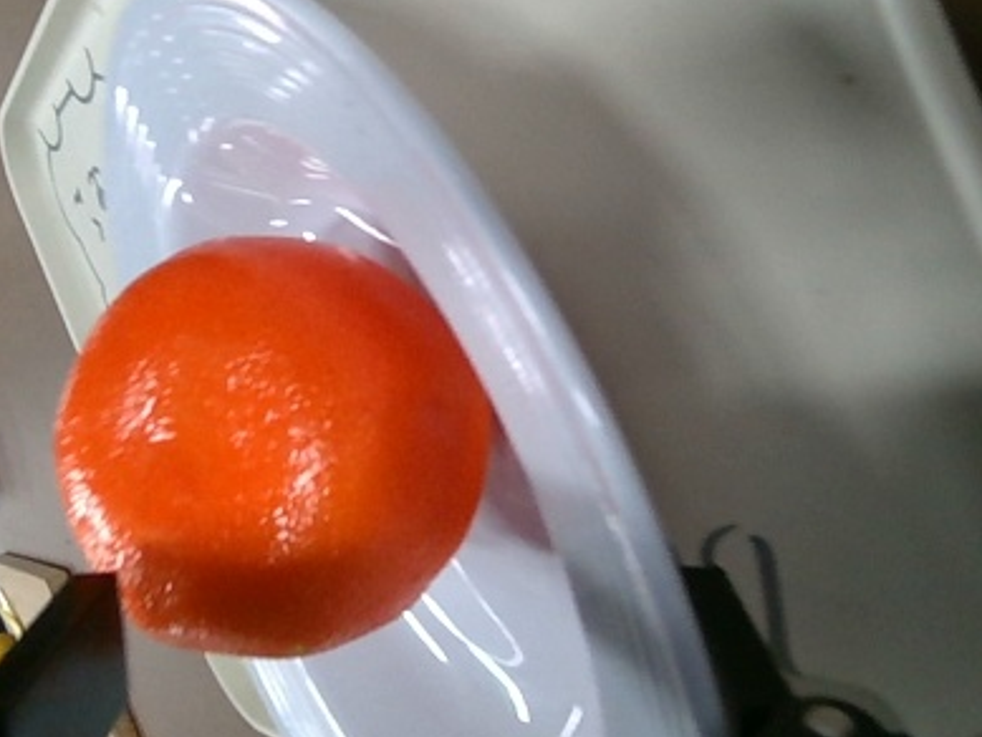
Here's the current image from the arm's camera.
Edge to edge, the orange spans 7.4cm.
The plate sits 12.1cm from the camera.
